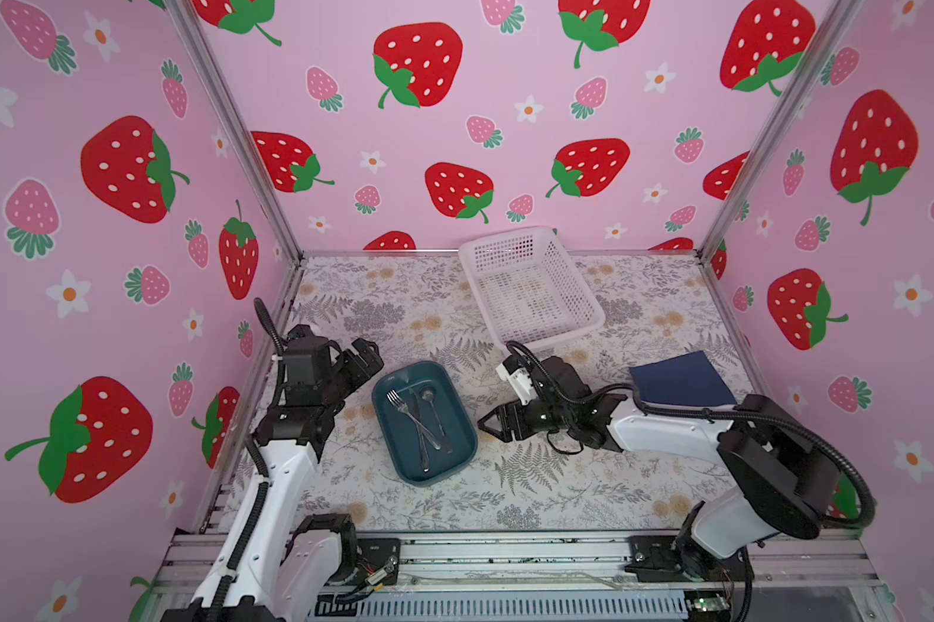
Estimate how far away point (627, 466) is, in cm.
85.9
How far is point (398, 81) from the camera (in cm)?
91.4
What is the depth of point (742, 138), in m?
1.022
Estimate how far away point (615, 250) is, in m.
1.278
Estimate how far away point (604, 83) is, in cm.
91.9
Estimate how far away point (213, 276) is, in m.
0.940
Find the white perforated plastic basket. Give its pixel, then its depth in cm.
(530, 295), 113.8 cm
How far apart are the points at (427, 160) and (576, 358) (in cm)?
60.1
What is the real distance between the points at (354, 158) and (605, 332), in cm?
75.2
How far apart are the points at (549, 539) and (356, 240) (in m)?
0.897
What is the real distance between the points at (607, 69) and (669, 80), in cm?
13.8
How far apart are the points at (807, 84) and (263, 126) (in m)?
1.168
